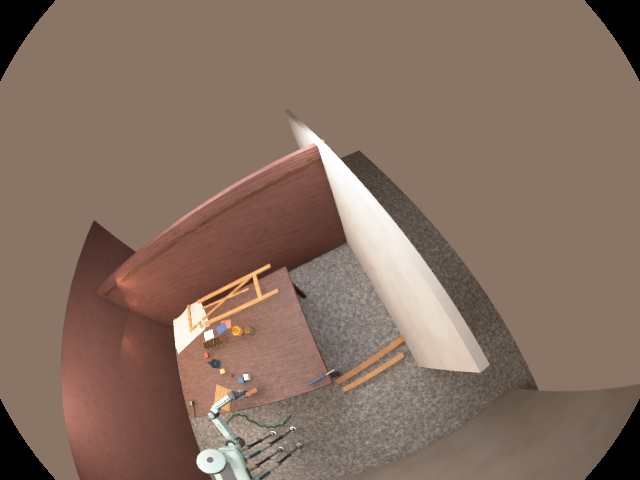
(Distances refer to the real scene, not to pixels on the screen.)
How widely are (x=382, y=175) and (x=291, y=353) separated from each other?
328.2cm

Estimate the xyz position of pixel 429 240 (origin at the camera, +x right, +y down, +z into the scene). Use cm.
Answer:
(158.1, 0.7, 283.5)

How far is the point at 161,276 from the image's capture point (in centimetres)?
216.4

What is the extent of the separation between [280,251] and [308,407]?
2.04 m

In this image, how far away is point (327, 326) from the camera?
260.0 centimetres

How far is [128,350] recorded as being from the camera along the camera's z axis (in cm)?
192.4

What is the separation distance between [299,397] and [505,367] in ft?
8.64

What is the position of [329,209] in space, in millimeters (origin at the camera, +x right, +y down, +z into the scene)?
(111, -357, 2498)

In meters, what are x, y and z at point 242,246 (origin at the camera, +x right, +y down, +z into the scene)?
(-0.899, 0.075, 2.387)

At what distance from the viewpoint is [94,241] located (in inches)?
80.70

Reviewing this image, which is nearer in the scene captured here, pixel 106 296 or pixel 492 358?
pixel 492 358

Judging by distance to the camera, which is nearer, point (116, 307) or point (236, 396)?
point (236, 396)

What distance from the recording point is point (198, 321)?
2.20m

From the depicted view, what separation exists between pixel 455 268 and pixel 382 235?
6.282 ft

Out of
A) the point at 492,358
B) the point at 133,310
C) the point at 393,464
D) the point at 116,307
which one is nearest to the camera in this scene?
the point at 393,464

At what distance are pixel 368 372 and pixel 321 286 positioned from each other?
4.308ft

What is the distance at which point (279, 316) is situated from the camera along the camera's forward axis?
6.625 feet

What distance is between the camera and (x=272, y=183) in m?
1.91

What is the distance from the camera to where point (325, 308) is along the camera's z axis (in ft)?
8.98

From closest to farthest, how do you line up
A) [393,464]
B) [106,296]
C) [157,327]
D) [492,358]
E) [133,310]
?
1. [393,464]
2. [492,358]
3. [106,296]
4. [133,310]
5. [157,327]

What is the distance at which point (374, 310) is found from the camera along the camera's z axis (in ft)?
8.38

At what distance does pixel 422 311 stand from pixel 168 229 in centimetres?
231.2

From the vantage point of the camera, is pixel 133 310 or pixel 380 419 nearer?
pixel 380 419
